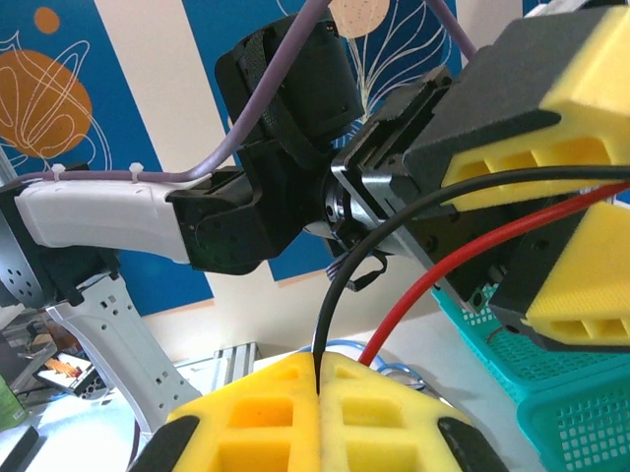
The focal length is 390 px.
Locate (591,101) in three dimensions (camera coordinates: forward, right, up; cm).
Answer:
(7.6, 5.5, 2.7)

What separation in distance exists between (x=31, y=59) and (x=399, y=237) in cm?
69.7

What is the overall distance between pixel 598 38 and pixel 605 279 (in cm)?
8.0

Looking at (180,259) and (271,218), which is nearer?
(271,218)

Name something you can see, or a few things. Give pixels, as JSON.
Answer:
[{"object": "black cable", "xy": [346, 272]}, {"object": "red cable", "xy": [433, 280]}]

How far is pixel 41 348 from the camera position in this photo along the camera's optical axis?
36.20 inches

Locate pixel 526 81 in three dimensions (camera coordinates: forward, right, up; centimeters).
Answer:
(9.0, 5.0, 3.7)

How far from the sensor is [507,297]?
0.146 m

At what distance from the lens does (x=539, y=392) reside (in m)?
0.418

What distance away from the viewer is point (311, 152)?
0.206 metres

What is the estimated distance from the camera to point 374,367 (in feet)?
2.143

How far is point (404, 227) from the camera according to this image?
0.438 ft

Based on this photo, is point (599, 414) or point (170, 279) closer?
point (599, 414)

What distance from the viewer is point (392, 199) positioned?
12.3cm

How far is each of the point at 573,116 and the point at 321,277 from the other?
69.4 centimetres

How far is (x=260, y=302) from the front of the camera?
77.5cm

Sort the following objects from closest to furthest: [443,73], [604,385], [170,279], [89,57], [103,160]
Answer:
1. [443,73]
2. [604,385]
3. [89,57]
4. [103,160]
5. [170,279]

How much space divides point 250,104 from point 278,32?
0.036 metres
